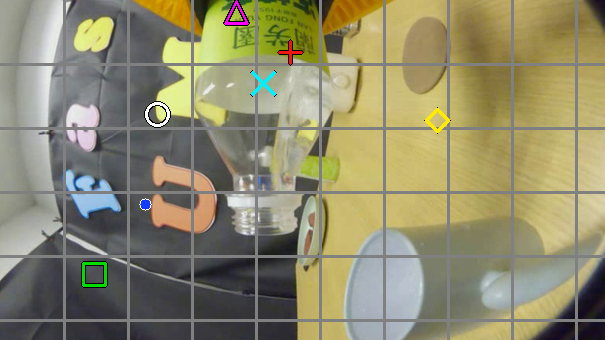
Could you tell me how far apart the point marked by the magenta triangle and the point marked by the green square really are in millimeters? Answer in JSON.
{"estimate_mm": 1323}
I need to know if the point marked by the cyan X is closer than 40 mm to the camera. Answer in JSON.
{"estimate": false}
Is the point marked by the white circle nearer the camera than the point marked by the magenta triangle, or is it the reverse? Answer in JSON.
{"estimate": "point marked by the magenta triangle"}
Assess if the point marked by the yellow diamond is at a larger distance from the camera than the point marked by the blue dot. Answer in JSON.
{"estimate": false}
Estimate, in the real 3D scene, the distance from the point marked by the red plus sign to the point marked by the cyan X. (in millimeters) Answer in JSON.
{"estimate_mm": 17}
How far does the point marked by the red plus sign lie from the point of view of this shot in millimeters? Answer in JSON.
{"estimate_mm": 84}
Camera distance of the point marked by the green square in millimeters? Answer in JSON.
{"estimate_mm": 762}
